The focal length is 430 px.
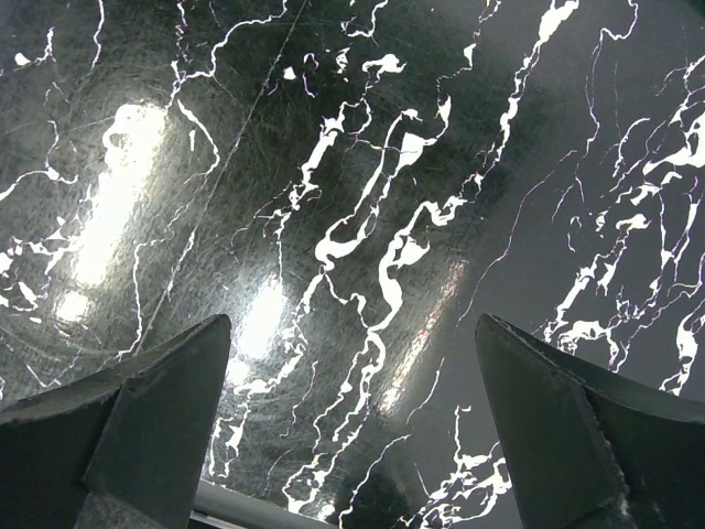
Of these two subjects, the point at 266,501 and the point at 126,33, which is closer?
the point at 126,33

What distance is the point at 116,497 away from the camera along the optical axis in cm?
7.9

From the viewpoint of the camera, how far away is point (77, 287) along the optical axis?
25.0 centimetres

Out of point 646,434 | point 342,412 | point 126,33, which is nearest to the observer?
point 646,434

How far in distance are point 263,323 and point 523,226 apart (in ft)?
0.571

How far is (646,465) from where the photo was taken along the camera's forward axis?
0.206 ft

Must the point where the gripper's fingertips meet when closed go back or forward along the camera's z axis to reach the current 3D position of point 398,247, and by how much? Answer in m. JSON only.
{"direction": "forward", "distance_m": 0.117}

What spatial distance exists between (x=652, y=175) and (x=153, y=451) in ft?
1.026

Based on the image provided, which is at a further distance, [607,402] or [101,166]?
[101,166]

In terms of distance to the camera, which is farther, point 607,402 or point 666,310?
point 666,310

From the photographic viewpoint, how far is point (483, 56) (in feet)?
0.806

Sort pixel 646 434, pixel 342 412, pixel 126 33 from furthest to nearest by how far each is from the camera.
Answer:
pixel 342 412, pixel 126 33, pixel 646 434

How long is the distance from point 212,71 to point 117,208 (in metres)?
0.093

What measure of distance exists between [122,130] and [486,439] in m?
0.304

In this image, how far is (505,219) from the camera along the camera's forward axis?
0.885 feet

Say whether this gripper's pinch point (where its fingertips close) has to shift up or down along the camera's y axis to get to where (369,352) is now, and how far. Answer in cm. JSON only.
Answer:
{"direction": "down", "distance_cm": 3.4}

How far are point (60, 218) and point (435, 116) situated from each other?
22.1cm

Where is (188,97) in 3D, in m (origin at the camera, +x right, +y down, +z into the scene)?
(-0.091, -0.093, 0.233)

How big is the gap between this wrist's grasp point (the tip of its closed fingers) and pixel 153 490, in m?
0.076

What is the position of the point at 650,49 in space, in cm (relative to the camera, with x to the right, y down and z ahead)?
(17.6, -13.2, 25.6)

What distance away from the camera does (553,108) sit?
0.844 feet

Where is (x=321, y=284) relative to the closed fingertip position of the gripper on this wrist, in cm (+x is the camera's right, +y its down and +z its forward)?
(-2.0, -1.0, 11.7)

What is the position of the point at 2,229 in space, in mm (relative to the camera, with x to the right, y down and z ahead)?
(-197, -22, 238)

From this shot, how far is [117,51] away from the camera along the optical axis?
0.735 ft

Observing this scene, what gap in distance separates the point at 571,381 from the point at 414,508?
27.3 cm

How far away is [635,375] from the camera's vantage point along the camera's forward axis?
30.8 centimetres

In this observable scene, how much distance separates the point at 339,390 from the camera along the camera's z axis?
284 mm
